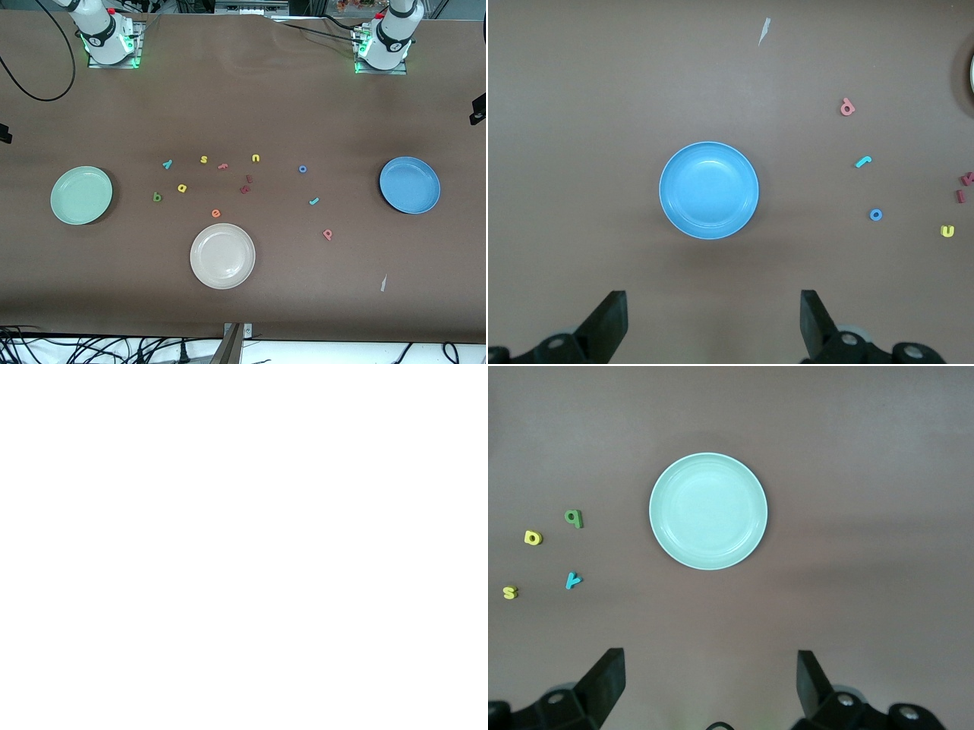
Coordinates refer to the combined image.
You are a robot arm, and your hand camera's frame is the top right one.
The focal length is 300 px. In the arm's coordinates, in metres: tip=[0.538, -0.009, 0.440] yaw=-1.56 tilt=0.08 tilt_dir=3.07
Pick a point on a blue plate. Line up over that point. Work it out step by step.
Blue plate: pixel (709, 190)
Where the gripper would land: (729, 179)
Offset right in the picture ≈ -0.042 m
Offset up in the picture ≈ -0.023 m
Picture right, in the arm's axes = (cos(yaw), sin(yaw)) = (cos(-1.56), sin(-1.56)) = (0.011, -1.000)
Picture up, in the arm's axes = (-sin(yaw), cos(yaw)) = (1.000, 0.011)
Move = offset right · picture right + offset up · picture up = -0.042 · (0.011, -1.000) + (-0.023) · (1.000, 0.011) = (-0.023, 0.042) m
New position = tip + move = (0.538, -0.009) + (-0.023, 0.042) = (0.515, 0.033) m
Length of the move = √((-0.023)² + 0.042²) = 0.048 m
Lined up already (within 0.02 m)? 0.048 ≥ 0.02, so no
